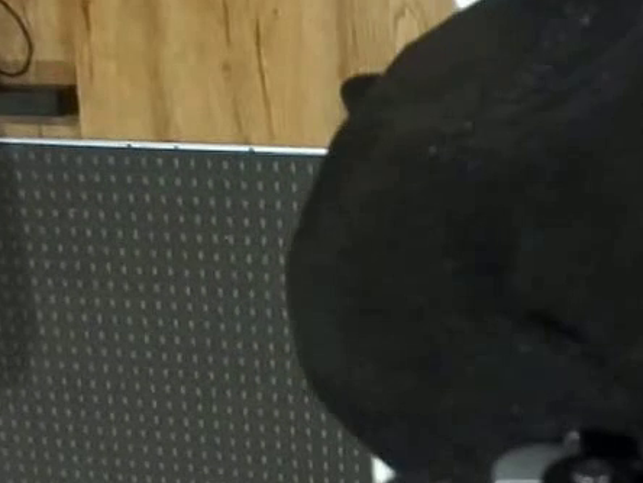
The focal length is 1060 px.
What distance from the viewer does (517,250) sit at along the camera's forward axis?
0.483 feet

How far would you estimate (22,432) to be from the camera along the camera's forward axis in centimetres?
178.1

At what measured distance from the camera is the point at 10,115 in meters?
1.631

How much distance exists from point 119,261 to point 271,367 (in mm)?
273

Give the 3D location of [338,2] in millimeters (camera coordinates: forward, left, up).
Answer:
(1457, -26, 316)

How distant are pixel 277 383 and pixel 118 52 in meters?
0.522

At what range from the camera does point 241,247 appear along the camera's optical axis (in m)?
1.580

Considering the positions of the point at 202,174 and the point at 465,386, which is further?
the point at 202,174

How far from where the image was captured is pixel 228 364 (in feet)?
5.374

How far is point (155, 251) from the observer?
63.94 inches

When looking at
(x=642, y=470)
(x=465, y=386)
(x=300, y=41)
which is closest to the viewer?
(x=642, y=470)

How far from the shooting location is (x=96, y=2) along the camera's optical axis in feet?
5.126

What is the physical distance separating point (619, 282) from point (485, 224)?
0.021m

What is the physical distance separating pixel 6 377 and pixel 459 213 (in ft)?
5.594

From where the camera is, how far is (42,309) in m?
1.708

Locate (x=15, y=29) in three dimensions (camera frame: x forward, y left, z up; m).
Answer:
(1.612, 0.422, 0.294)

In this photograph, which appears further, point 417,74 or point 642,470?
point 417,74

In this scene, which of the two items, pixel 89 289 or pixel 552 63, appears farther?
pixel 89 289

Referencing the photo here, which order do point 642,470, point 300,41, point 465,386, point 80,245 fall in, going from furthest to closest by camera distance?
point 80,245, point 300,41, point 465,386, point 642,470

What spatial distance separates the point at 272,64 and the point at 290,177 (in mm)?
155

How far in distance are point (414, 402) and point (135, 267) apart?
1.508 m

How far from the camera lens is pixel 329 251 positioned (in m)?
0.165

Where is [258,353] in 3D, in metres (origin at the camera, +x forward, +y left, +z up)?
(1.617, 0.092, -0.168)
